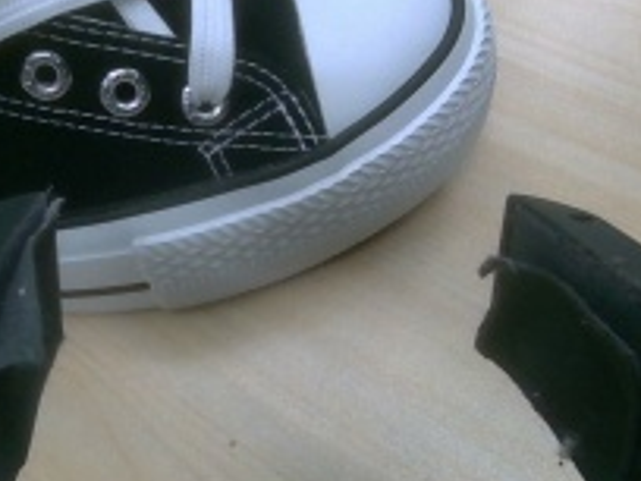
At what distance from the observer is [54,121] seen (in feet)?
0.44

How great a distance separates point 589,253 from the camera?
87 millimetres

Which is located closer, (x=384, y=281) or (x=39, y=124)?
(x=39, y=124)

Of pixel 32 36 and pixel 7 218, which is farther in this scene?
pixel 32 36

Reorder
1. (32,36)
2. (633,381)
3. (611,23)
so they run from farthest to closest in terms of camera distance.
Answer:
(611,23)
(32,36)
(633,381)

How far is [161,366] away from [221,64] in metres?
0.07

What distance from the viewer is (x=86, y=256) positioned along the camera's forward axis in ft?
0.48

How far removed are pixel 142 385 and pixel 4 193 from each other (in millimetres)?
55

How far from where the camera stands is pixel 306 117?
148mm

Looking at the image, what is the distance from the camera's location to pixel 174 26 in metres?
0.14

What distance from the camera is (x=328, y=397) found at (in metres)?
0.16

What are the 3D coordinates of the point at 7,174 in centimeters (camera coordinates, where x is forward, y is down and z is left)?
(13.8, -1.4, 6.7)

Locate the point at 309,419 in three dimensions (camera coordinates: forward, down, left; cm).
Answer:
(15.7, 4.0, 0.3)

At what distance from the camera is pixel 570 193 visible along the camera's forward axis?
192 millimetres

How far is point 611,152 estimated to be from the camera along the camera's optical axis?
0.657 feet

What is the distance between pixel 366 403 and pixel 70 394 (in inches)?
2.68

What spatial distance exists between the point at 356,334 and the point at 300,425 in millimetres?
26

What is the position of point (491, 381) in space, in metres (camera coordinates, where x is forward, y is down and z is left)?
(0.164, 0.031, -0.037)

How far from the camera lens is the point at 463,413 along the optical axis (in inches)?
6.28

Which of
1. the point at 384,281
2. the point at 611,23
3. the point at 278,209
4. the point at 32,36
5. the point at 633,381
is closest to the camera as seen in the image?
the point at 633,381

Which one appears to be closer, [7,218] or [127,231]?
[7,218]

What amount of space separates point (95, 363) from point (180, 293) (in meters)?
0.03

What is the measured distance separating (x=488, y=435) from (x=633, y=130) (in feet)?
0.33
